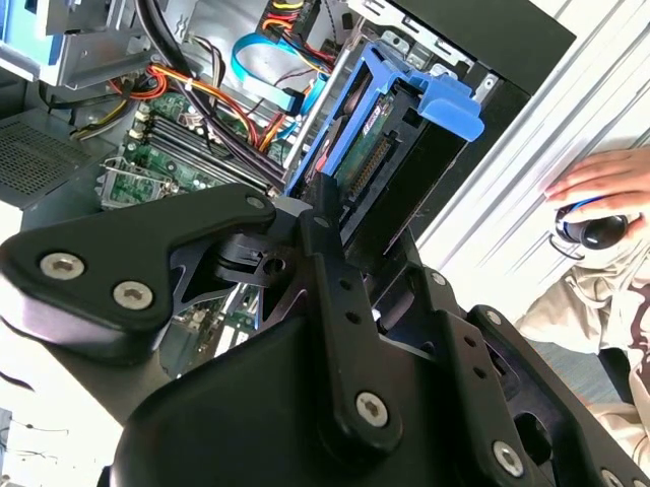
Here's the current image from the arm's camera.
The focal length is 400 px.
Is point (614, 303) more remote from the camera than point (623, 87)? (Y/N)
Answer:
Y
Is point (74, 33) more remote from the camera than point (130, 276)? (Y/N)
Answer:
Y
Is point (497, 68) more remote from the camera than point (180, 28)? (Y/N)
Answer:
N
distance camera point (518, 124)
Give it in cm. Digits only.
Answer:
40.6
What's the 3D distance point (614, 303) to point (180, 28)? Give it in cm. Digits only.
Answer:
77.6
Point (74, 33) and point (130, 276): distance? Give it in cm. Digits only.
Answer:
24.5
